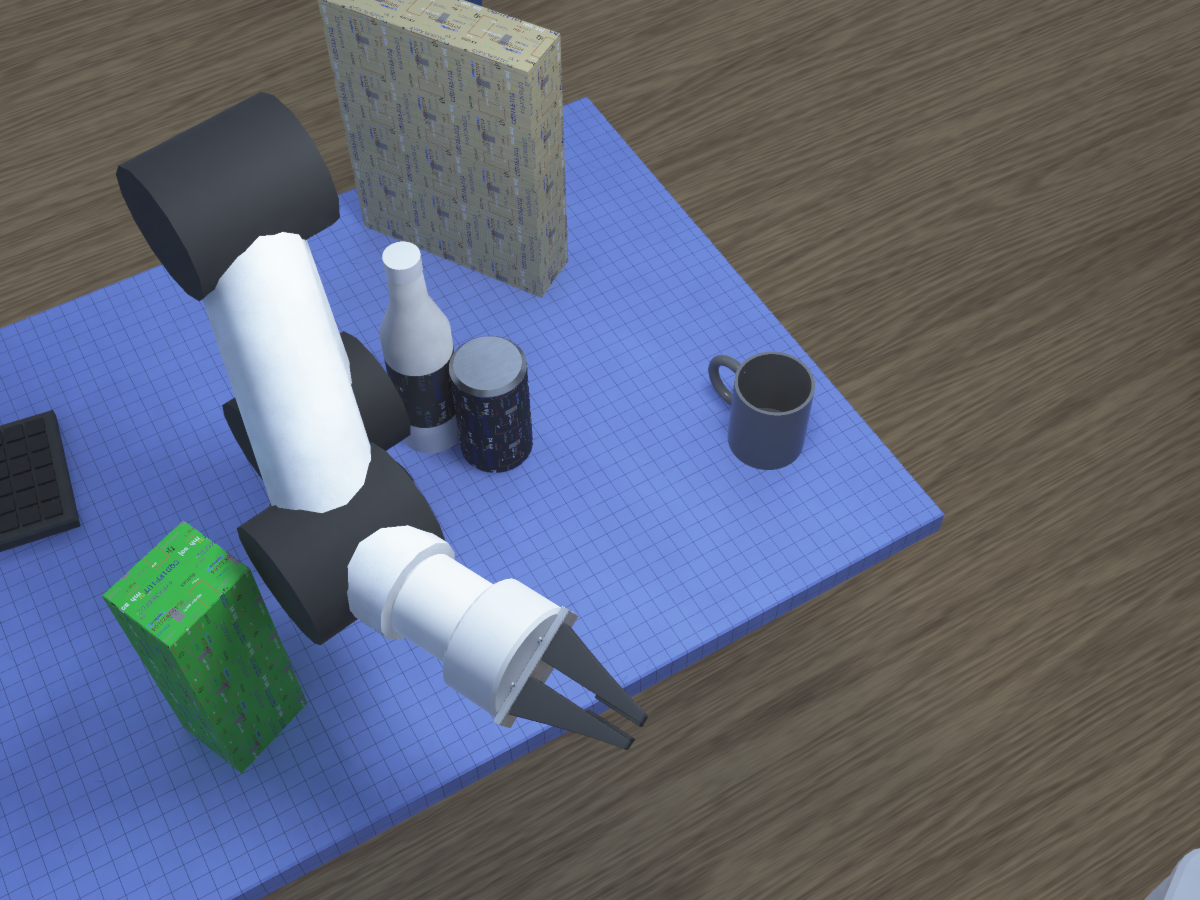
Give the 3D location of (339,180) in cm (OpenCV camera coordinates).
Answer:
(-50.1, -51.9, 266.2)

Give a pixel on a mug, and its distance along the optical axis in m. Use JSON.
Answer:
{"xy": [769, 393], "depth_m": 1.266}

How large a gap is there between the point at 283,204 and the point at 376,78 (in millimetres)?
382

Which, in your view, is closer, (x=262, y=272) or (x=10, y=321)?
(x=262, y=272)

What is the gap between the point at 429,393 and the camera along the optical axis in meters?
1.189

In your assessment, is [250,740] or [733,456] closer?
[250,740]

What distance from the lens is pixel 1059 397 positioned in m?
2.355

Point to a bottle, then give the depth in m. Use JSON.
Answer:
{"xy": [418, 351], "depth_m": 1.145}

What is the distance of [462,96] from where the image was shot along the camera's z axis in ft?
3.931

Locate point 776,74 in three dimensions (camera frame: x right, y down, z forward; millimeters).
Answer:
(361, -768, 2830)

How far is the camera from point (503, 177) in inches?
49.38

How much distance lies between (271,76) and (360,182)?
160.9 centimetres

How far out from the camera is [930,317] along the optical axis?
245.8 centimetres

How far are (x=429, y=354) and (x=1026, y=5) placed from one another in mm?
2260

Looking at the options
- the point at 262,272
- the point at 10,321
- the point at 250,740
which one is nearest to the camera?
the point at 262,272

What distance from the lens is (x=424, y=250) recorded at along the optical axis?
4.605 ft

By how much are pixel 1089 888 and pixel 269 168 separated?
1536 mm

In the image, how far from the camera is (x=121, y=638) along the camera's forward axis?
1.156m

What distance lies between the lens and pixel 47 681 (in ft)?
3.721
